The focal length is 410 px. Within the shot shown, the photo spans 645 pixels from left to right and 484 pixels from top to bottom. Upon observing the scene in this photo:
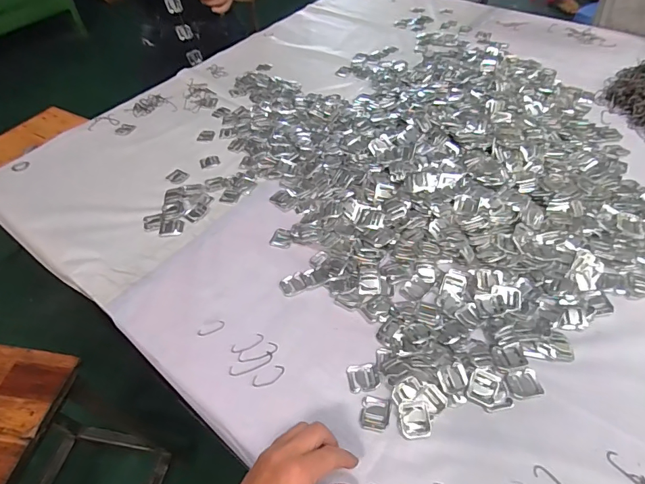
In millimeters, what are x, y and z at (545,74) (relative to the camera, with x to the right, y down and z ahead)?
(445, -335, 827)

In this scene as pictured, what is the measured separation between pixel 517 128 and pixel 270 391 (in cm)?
54.9

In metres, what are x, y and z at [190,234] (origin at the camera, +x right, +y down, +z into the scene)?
(-0.203, -0.011, 0.635)

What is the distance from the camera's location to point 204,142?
0.789 metres

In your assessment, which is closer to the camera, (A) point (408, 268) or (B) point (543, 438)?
(B) point (543, 438)

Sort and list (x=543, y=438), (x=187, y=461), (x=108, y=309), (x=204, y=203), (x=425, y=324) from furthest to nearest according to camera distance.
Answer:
(x=187, y=461)
(x=204, y=203)
(x=108, y=309)
(x=425, y=324)
(x=543, y=438)

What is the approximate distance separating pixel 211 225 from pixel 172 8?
0.594m

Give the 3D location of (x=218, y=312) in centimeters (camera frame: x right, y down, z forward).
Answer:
(-13.5, 9.2, 53.9)

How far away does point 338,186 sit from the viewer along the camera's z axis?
2.142 feet

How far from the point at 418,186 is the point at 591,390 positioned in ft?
1.055

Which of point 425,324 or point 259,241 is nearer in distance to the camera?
point 425,324

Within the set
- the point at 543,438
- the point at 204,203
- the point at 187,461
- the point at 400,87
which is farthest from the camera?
the point at 187,461

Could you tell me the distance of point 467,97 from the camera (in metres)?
0.710

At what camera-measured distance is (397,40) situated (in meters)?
1.018

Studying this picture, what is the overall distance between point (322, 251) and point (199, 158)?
323 mm

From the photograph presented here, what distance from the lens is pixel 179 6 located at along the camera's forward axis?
0.933 metres

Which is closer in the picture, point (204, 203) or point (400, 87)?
point (204, 203)

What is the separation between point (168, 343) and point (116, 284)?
0.134 meters

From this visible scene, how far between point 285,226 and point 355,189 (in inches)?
4.74

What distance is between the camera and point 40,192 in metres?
0.732

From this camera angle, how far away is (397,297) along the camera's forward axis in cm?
53.6

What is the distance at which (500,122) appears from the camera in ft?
2.180

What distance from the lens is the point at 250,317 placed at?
531 millimetres
